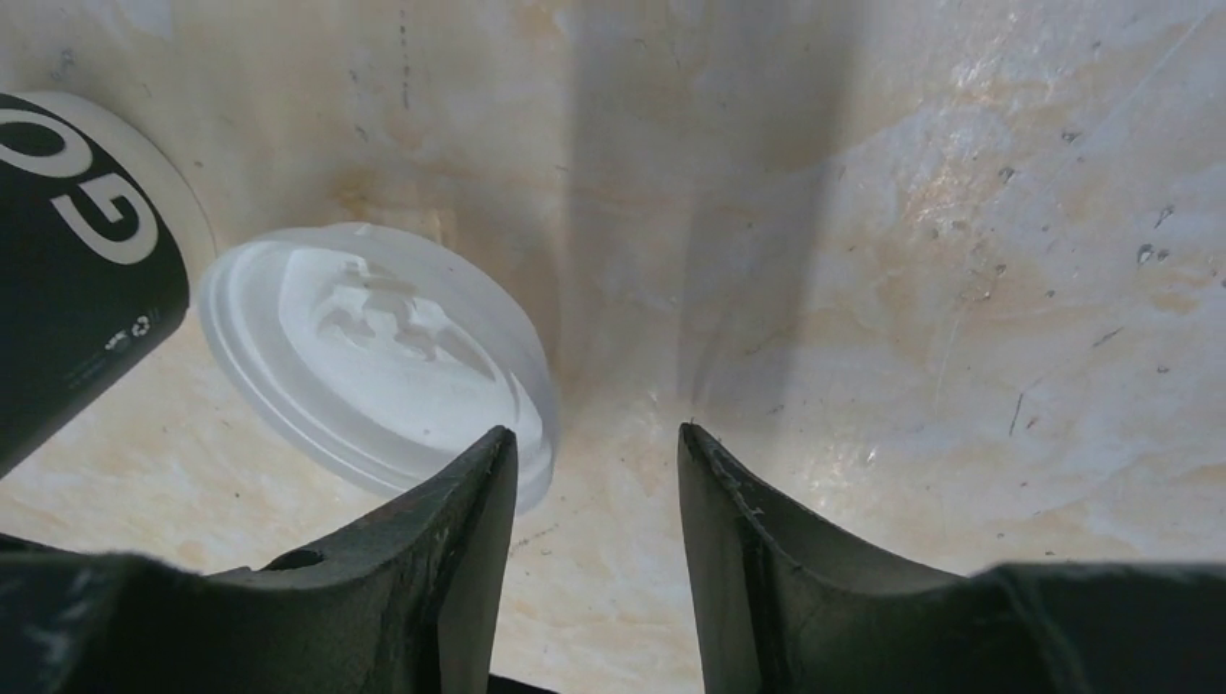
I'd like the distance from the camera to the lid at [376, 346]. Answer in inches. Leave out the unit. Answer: 6
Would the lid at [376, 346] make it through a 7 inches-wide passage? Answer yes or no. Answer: yes
